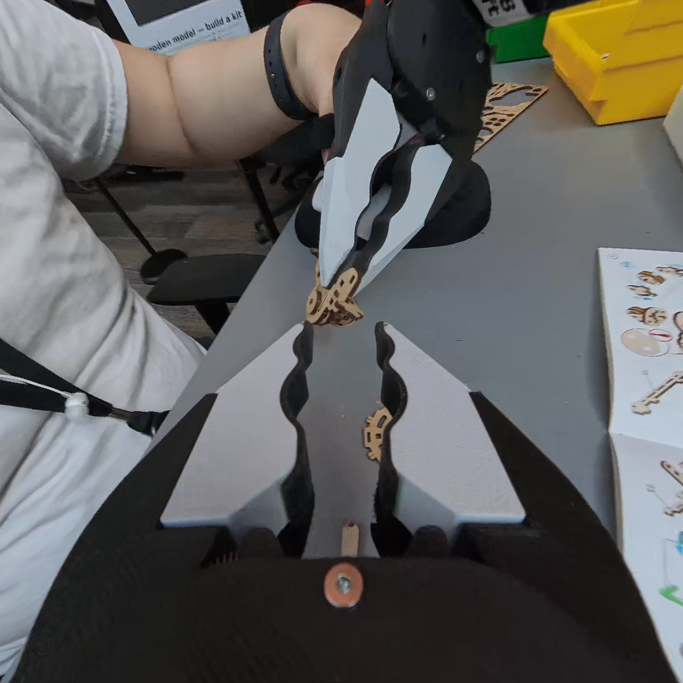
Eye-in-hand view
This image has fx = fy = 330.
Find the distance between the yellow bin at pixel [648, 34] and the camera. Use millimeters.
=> 287 millimeters
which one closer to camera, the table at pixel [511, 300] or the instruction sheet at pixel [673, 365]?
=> the instruction sheet
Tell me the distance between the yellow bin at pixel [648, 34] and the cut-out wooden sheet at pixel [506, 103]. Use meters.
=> 0.154 meters
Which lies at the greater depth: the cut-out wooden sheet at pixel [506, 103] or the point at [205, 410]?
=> the cut-out wooden sheet at pixel [506, 103]
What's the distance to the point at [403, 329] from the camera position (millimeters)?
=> 242 millimeters
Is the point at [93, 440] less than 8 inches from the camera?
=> no
